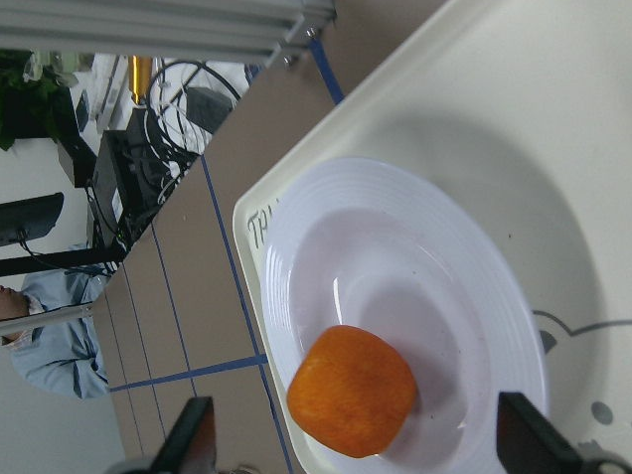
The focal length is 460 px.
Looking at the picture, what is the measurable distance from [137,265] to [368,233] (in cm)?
61.1

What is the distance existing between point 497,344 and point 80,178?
1229mm

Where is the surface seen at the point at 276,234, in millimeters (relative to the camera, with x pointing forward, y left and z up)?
(347, 30, 2)

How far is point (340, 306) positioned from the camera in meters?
0.348

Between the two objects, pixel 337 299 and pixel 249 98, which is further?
pixel 249 98

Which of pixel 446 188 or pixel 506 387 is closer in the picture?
pixel 506 387

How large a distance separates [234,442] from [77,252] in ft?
2.461

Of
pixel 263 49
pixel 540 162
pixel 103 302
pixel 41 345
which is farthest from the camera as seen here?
pixel 41 345

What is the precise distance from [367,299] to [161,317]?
1.693 ft

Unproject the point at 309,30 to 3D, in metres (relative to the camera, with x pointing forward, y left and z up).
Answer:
(0.315, 0.004, 0.142)

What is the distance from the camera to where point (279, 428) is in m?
0.470

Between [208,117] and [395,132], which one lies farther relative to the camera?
[208,117]

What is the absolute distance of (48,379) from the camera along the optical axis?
65.96 inches

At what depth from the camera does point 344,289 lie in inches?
13.30

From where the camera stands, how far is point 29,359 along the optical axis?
1.684 metres

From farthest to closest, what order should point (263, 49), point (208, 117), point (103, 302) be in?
point (103, 302)
point (208, 117)
point (263, 49)

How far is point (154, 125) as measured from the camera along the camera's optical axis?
751 millimetres

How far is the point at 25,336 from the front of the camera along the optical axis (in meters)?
1.711

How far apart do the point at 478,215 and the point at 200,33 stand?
198 mm

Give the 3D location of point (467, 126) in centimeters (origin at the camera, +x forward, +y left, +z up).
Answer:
(23.9, -7.9, 5.8)

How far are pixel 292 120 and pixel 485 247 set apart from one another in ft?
0.663

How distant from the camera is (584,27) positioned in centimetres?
18.7

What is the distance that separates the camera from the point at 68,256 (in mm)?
1104
